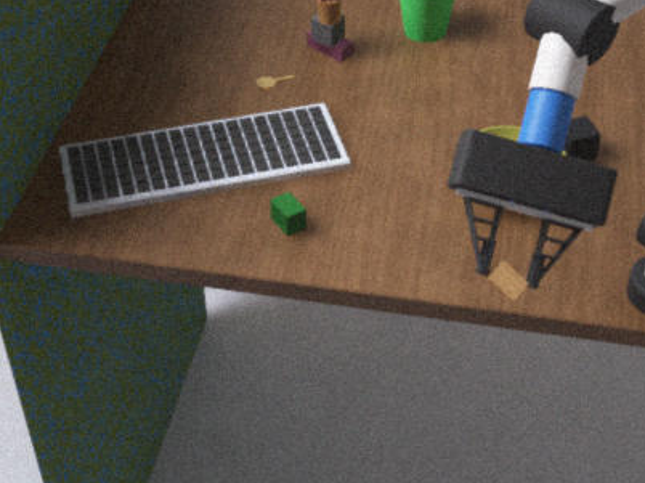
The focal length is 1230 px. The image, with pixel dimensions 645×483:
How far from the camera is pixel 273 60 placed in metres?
1.76

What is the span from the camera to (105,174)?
1558 millimetres

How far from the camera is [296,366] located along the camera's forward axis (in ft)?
8.35

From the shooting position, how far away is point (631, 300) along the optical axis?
1405mm

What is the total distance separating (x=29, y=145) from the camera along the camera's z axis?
1.56m

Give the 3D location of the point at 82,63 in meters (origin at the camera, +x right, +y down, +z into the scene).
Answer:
(-0.332, -0.246, 1.708)

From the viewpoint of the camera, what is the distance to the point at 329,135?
5.288 ft

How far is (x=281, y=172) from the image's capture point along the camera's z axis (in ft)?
5.13

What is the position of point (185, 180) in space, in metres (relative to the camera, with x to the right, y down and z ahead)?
(-0.172, -0.077, 1.548)

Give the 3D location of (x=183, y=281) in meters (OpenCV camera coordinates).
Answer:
(-0.166, 0.048, 1.475)

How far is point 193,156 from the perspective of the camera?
158.2 centimetres

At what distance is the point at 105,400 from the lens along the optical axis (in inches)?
78.92
